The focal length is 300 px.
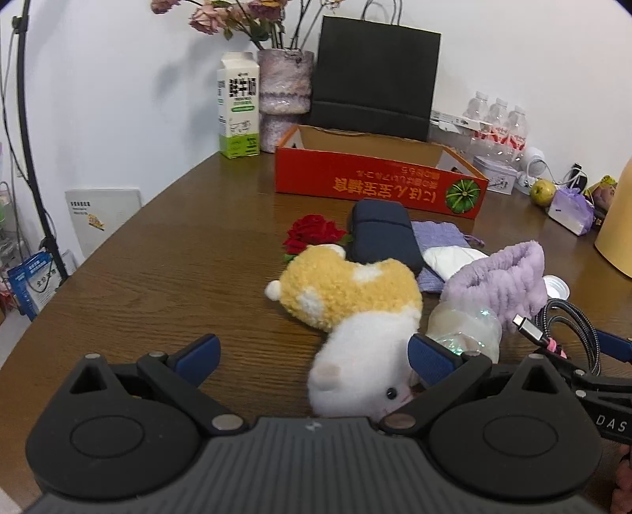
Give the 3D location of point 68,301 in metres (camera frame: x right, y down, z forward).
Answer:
(-0.244, 0.038, 0.215)

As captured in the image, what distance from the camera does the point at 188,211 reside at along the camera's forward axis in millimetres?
378

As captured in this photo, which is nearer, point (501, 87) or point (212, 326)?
point (212, 326)

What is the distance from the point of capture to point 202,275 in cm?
27.0

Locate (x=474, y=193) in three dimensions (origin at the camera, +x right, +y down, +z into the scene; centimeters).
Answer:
(25.1, -11.0, 40.3)

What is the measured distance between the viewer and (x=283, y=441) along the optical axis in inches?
2.08

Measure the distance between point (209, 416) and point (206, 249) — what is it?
26.7 cm

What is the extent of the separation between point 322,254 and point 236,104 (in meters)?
0.48

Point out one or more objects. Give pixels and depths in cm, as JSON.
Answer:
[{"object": "open red cardboard box", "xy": [379, 186], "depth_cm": 41.7}, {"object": "dark blue case", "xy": [381, 235], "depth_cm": 29.8}, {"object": "black paper bag", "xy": [375, 75], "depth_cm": 51.7}, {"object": "milk carton", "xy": [238, 107], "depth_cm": 53.6}]

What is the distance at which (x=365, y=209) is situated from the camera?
0.34 meters

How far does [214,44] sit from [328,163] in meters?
0.54

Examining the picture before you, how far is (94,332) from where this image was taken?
0.19m

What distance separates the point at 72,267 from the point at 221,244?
1.27 meters

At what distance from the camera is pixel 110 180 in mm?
826

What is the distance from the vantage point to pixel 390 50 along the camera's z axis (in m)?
0.48

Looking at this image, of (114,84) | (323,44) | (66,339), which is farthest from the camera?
(114,84)

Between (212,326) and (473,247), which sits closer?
(212,326)

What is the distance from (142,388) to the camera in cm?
8.1
